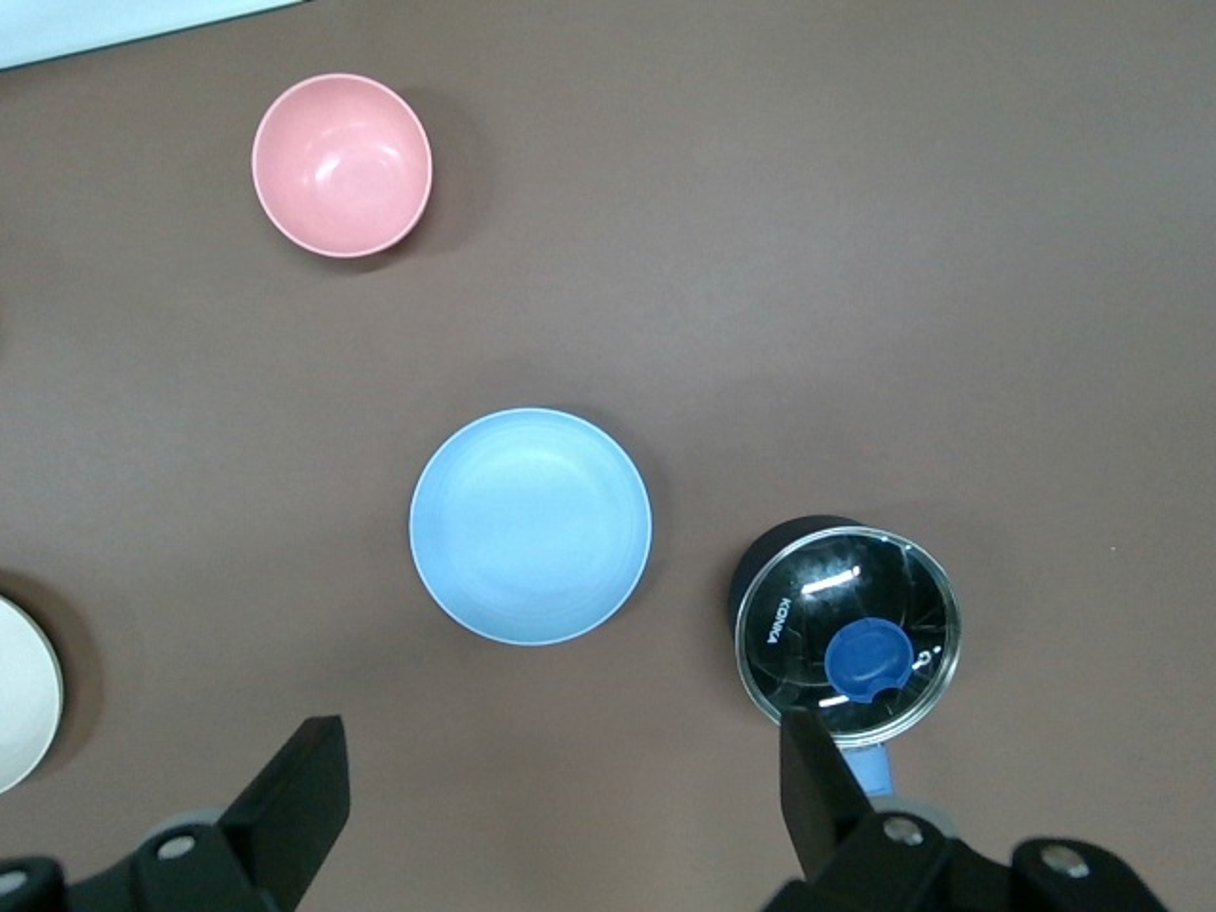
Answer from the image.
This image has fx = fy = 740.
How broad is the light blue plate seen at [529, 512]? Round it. Something like 8 inches.
